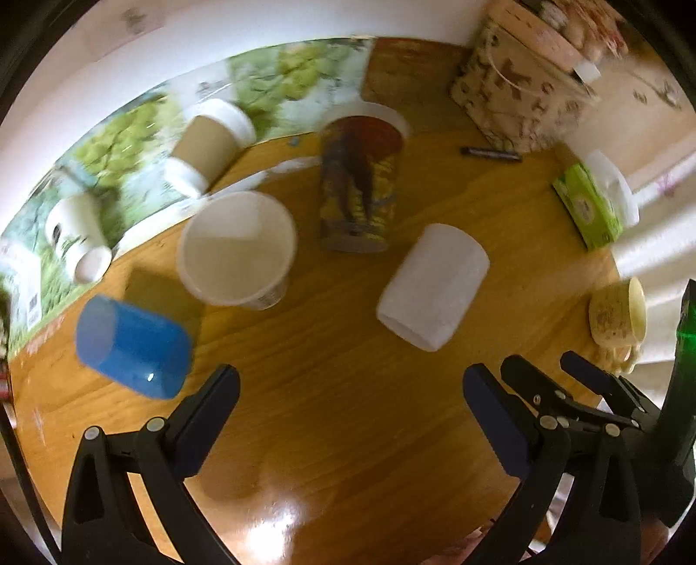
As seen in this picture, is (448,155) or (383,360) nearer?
(383,360)

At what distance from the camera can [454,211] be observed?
0.857 ft

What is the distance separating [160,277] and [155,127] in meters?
0.16

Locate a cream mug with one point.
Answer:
[618, 315]

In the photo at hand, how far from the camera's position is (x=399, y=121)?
0.19 meters

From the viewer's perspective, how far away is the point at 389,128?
0.18 meters

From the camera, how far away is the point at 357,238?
189 millimetres

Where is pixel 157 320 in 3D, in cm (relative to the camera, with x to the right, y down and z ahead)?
(-14.3, 2.3, 16.3)

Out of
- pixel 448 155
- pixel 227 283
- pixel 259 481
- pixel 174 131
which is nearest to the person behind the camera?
pixel 227 283

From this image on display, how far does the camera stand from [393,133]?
0.615ft

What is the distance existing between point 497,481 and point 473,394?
0.23 m

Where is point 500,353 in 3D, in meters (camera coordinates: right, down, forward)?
(0.152, 0.064, 0.233)

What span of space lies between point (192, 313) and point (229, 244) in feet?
0.33

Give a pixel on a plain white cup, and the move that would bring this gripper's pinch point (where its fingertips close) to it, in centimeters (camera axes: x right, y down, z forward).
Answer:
(433,285), offset (6.1, -3.8, 5.4)

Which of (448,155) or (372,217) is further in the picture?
(448,155)

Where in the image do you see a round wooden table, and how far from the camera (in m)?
[348,391], 0.208 m

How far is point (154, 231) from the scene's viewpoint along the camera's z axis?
0.21m

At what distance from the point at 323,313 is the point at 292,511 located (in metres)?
0.19

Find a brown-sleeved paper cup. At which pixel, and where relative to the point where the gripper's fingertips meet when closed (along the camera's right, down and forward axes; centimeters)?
(209, 144), offset (-12.2, -16.3, 5.5)

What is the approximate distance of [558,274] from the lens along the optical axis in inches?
10.53

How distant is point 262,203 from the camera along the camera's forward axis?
5.76 inches

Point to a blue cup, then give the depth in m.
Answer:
(133, 348), 0.143 m

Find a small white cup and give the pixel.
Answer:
(78, 235)
